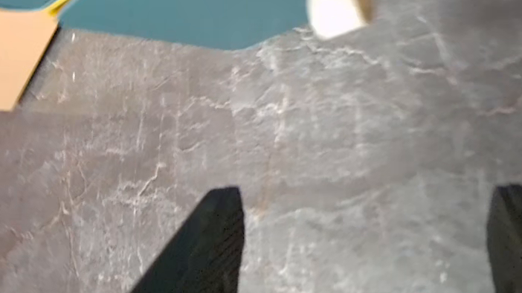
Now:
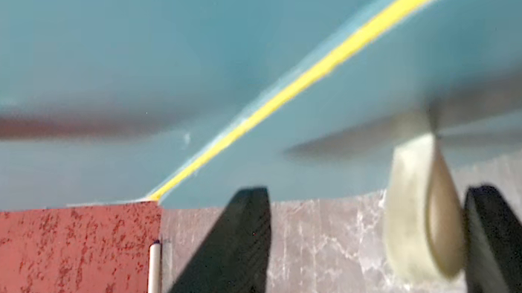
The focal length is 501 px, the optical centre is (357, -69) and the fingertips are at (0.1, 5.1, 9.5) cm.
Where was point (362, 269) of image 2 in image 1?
[233, 112]
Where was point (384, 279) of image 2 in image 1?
[256, 113]
